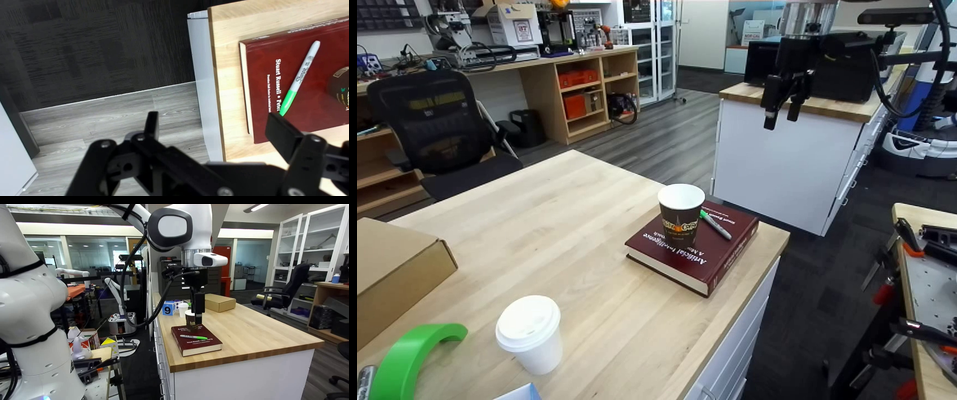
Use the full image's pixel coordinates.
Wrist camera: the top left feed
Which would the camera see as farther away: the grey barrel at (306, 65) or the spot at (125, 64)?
spot at (125, 64)

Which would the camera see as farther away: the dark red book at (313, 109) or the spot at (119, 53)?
spot at (119, 53)

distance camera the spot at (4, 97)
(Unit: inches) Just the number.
51.4

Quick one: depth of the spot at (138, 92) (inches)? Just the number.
53.7

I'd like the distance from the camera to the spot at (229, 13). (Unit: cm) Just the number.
34.2

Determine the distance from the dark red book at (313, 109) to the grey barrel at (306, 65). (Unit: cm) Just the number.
9.7

